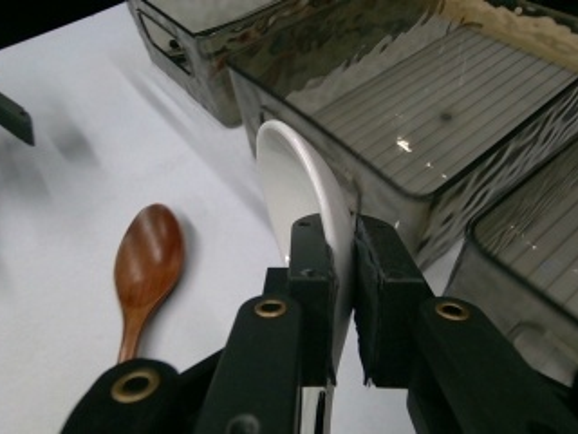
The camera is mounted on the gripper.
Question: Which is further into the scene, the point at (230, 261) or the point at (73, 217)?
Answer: point at (73, 217)

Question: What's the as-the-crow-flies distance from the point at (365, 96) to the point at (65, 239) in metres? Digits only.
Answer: 0.244

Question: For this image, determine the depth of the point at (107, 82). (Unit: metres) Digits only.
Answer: 0.378

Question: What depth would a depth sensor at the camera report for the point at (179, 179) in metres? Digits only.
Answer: 0.285

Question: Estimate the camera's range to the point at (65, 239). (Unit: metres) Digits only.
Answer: 0.266

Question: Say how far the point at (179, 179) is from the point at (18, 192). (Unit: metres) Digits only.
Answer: 0.126

